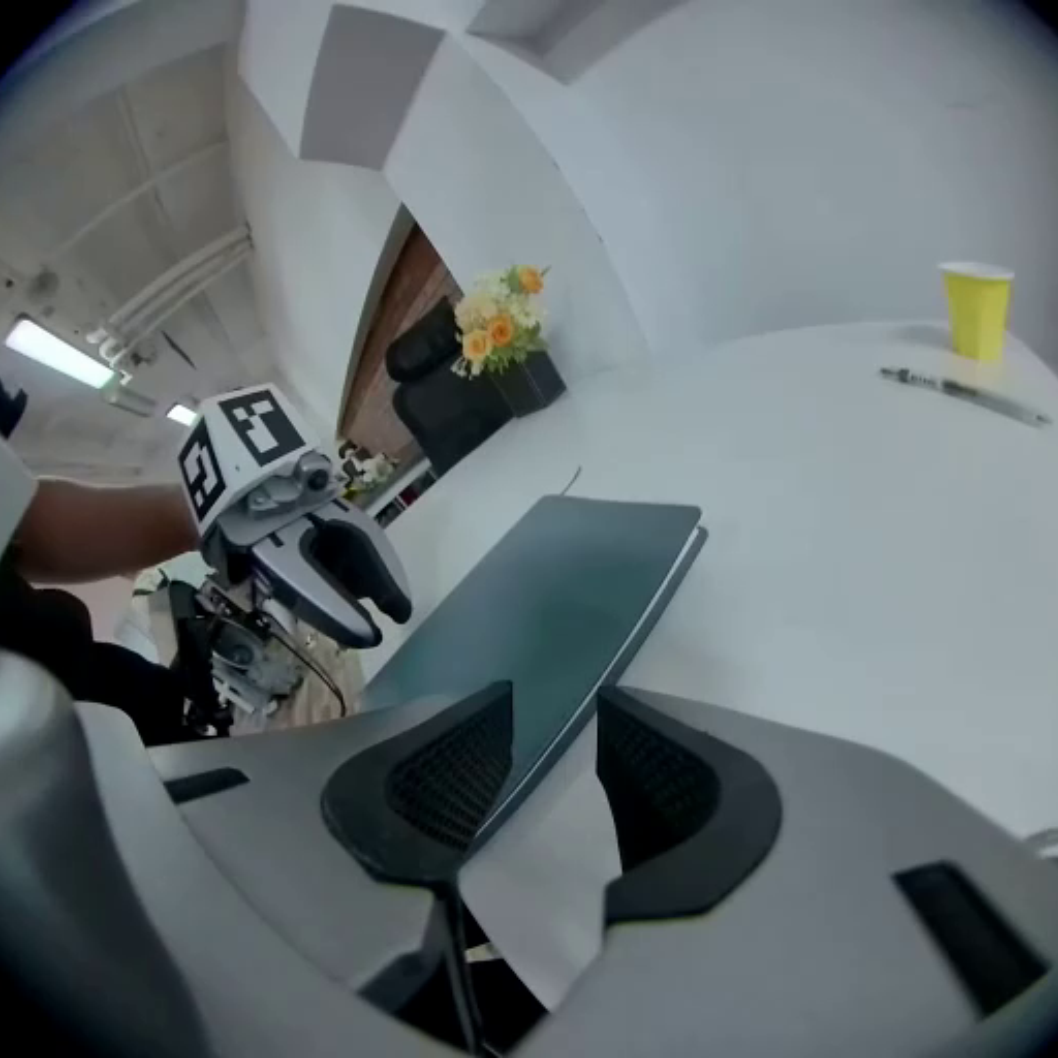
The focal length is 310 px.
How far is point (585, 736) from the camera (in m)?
0.11
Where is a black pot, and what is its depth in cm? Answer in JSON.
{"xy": [532, 383], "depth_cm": 54.2}
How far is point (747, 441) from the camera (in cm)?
19.9
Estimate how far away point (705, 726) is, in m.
0.07
